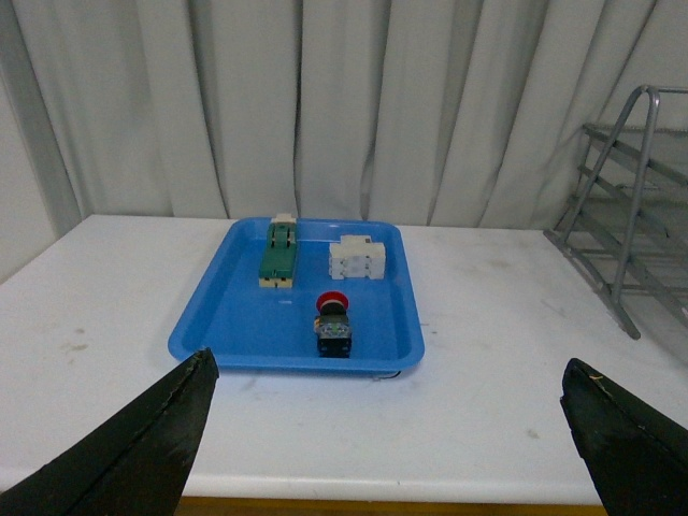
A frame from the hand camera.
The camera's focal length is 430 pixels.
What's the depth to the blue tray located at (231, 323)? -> It's 50.6 cm away.
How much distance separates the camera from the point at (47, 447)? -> About 35.9 cm.
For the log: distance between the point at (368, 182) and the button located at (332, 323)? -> I'd say 31.9 cm.
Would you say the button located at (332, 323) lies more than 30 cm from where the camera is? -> yes
